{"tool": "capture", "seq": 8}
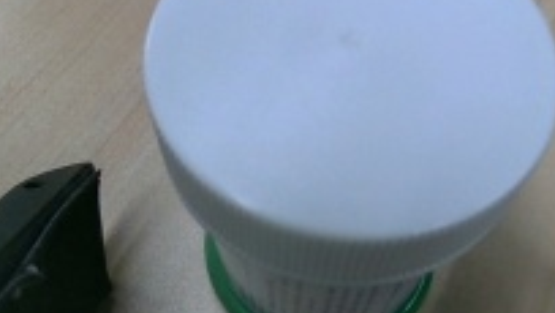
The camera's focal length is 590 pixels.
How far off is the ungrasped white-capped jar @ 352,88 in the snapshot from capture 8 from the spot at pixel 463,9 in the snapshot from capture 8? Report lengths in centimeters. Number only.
1.6
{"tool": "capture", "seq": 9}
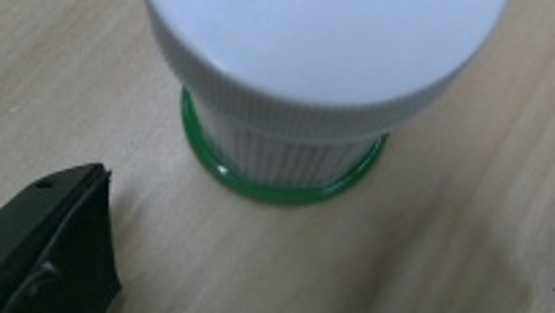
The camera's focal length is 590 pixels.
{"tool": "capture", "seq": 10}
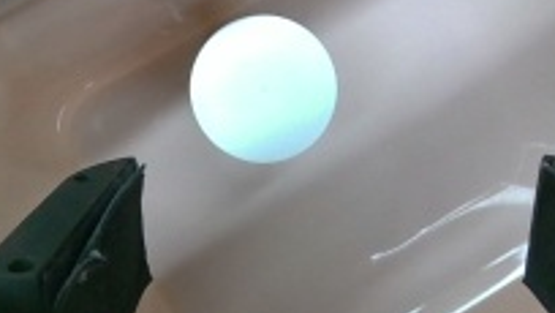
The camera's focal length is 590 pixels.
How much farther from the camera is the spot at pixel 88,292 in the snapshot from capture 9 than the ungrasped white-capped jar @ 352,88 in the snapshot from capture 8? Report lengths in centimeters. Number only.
2.4
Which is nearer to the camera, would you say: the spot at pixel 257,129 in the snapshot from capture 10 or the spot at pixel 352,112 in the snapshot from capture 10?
spot at pixel 257,129 in the snapshot from capture 10
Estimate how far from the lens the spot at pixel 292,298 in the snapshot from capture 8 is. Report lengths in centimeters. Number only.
7.4
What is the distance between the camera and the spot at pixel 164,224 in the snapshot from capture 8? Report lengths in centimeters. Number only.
10.8
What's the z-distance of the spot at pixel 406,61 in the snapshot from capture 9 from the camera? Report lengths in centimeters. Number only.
5.9
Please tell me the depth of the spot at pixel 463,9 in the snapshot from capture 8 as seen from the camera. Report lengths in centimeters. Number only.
6.1
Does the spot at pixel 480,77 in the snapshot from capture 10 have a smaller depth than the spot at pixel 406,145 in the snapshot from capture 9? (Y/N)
N
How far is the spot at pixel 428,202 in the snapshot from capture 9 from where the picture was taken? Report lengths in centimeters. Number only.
11.2
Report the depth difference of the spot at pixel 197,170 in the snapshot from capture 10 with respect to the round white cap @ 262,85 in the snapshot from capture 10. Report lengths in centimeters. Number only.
5.5
